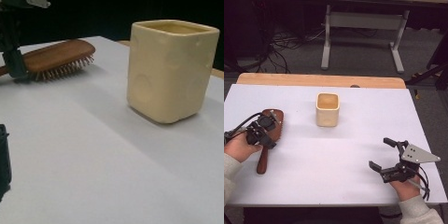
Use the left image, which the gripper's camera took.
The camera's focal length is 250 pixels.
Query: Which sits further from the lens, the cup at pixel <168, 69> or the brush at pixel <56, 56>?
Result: The brush lies farther out.
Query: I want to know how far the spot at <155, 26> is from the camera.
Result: Roughly 32.4 cm.
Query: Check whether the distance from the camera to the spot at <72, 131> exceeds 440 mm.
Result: no
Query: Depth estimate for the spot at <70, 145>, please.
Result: About 26.9 cm from the camera.
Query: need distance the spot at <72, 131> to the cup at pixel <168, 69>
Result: About 12.9 cm.
